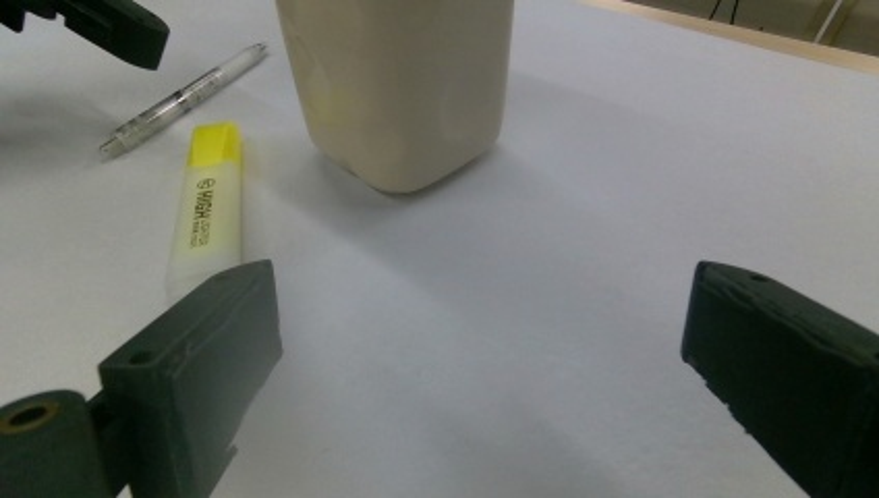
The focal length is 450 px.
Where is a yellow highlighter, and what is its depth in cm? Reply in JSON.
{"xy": [206, 252], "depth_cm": 16.6}
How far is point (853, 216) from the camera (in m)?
0.20
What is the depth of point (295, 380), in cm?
14.6
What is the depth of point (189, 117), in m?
0.27
